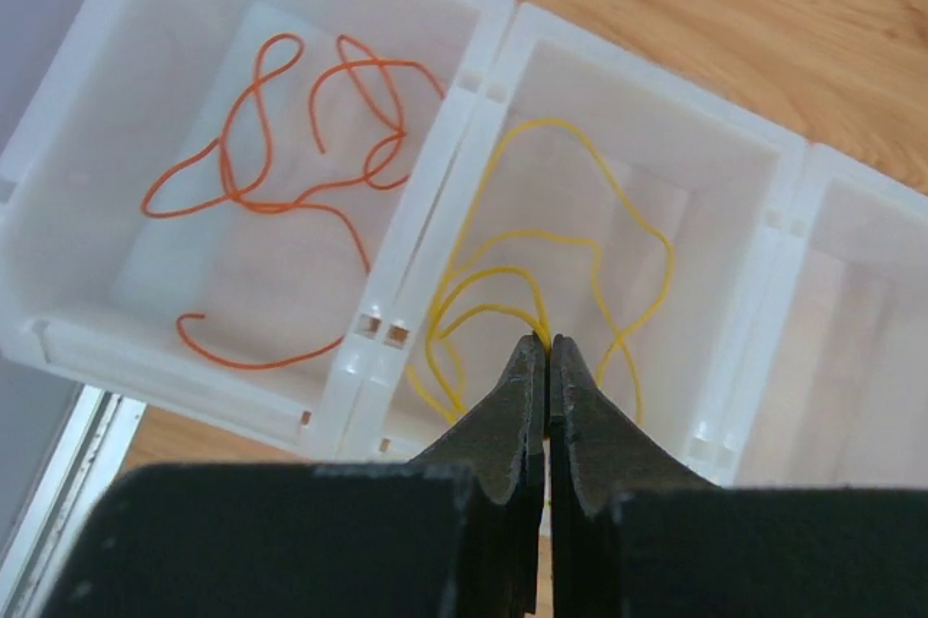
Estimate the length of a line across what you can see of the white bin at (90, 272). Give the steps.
Real span ≈ 12.0 cm
Edge pixels: (42, 85), (418, 238)
Apparent span = √((418 - 42)² + (238 - 85)²) = 406 px
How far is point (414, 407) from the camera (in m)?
0.272
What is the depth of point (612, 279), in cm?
29.8
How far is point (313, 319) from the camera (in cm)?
26.9
